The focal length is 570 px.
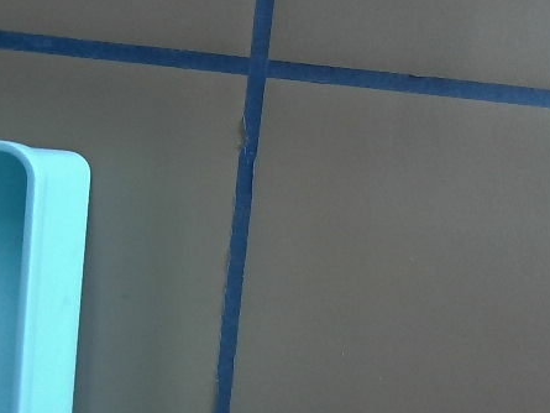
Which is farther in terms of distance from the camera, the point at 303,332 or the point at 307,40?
the point at 303,332

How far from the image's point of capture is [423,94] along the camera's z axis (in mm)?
325

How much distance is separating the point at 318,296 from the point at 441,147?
11.2cm

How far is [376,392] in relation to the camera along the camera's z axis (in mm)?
347

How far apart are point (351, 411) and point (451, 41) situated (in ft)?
0.735

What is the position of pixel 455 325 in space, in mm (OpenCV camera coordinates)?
(107, 70, 343)

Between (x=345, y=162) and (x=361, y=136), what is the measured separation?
1.8 centimetres

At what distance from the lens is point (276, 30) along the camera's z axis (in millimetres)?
319

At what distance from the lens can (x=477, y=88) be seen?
32.5 centimetres

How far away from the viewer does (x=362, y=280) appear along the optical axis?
33.8 cm

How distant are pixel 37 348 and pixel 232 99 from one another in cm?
16.2

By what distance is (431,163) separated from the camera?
0.330 metres

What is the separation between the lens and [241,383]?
34.4 centimetres

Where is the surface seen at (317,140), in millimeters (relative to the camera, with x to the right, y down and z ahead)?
(24, -38, 327)

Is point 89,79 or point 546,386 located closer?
point 89,79

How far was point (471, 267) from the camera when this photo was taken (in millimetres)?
338

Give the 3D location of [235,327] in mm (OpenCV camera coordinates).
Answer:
(-23, 71, 340)

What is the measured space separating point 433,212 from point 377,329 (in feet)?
0.251

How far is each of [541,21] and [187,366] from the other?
0.939ft

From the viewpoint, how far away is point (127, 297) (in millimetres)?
336

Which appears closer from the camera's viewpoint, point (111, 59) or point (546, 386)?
point (111, 59)
